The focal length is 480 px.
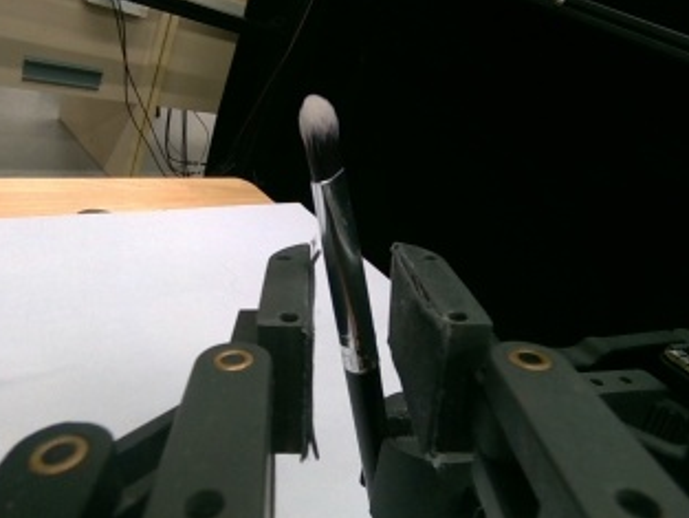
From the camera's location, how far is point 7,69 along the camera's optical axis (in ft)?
3.845

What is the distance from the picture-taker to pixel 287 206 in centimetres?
59.3

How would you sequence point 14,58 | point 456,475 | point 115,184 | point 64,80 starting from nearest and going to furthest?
point 456,475 < point 115,184 < point 14,58 < point 64,80

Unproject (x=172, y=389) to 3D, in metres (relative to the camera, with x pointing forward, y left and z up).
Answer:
(0.292, 0.108, -0.082)

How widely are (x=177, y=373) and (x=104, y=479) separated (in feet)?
0.888

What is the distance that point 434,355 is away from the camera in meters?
0.080

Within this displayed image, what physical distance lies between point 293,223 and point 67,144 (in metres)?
1.565

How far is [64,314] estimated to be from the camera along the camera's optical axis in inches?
11.82

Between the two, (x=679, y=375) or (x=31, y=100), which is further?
(x=31, y=100)

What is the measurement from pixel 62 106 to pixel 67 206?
1.730 metres

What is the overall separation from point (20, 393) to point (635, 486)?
0.935ft

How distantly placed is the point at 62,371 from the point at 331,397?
18.0 cm

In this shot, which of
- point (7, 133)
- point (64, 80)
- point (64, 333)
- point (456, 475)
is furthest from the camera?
point (7, 133)

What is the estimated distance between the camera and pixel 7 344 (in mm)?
262

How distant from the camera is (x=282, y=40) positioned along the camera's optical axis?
134.1 cm

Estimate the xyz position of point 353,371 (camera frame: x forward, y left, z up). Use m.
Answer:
(0.099, -0.002, -0.023)

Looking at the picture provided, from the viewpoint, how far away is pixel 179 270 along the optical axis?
15.44 inches

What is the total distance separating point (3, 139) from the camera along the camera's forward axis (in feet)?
5.064

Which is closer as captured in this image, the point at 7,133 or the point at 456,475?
the point at 456,475

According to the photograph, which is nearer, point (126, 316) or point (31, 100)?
point (126, 316)

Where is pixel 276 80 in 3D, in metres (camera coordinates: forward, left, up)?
(1.381, 0.202, 0.521)

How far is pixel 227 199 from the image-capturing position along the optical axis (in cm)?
58.3

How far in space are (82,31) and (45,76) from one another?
0.160 meters
